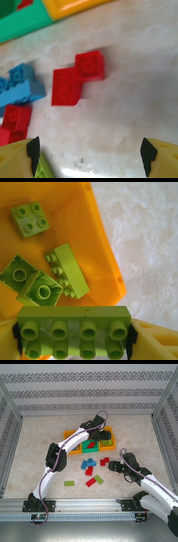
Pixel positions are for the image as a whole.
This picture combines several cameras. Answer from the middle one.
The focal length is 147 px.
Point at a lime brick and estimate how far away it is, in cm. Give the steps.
Position in the image: (73, 315)
Edge pixels: (20, 333), (128, 332)
Span in the image = sqrt((128 - 20)^2 + (333 - 332)^2) = 108 px
True span: about 5.8 cm
Distance = focal length * true span / span in the image = 147 * 5.8 / 108 = 7.9 cm
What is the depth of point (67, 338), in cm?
8.5
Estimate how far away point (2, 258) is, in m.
0.159
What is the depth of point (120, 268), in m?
0.249
